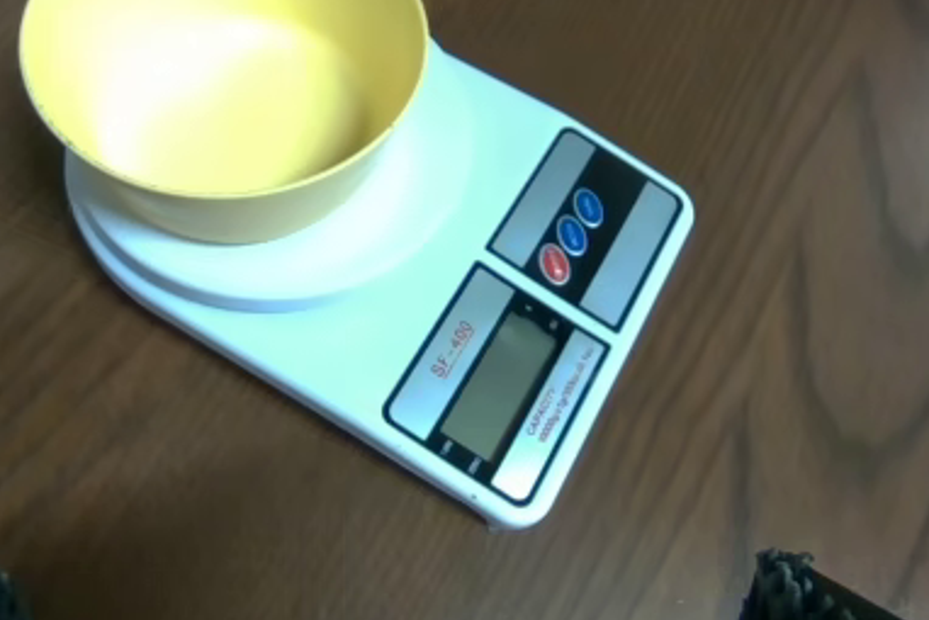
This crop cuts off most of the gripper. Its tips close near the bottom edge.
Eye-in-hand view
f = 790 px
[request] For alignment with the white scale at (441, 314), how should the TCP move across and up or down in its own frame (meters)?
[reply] 0.017 m right, then 0.040 m down
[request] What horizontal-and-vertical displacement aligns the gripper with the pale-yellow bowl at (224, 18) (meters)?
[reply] 0.059 m left, then 0.049 m up
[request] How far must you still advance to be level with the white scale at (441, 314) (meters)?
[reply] About 0.171 m
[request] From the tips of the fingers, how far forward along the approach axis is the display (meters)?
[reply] About 0.154 m
